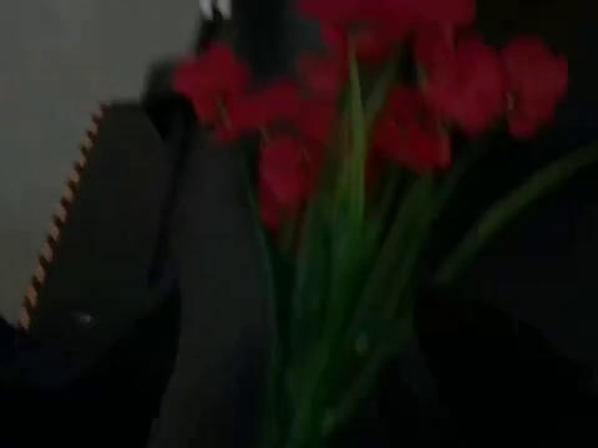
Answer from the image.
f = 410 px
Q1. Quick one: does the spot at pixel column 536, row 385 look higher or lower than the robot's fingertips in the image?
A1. lower

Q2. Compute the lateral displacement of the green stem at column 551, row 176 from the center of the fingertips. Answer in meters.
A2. 0.091 m right

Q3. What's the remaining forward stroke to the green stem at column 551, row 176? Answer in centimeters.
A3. 4.4 cm

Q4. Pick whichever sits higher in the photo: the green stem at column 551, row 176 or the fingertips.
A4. the green stem at column 551, row 176

